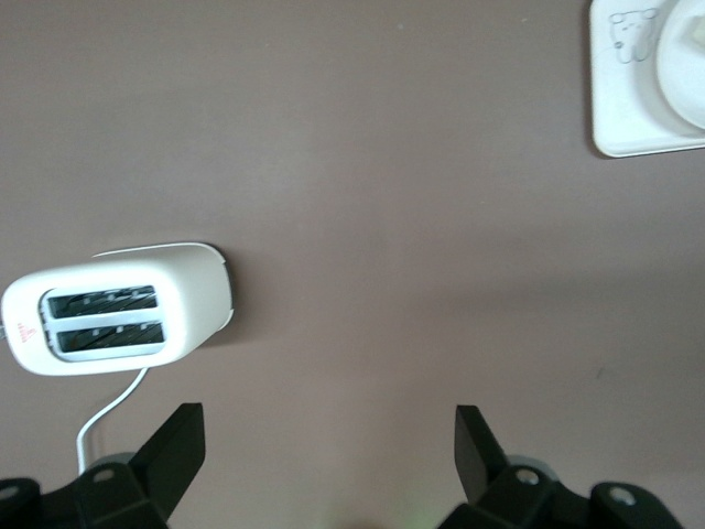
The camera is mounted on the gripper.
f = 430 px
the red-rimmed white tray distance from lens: No red-rimmed white tray visible
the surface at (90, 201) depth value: 62 centimeters
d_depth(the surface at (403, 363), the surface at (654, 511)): 56 centimeters
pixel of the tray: (629, 122)
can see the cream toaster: Yep
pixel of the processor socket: No processor socket visible
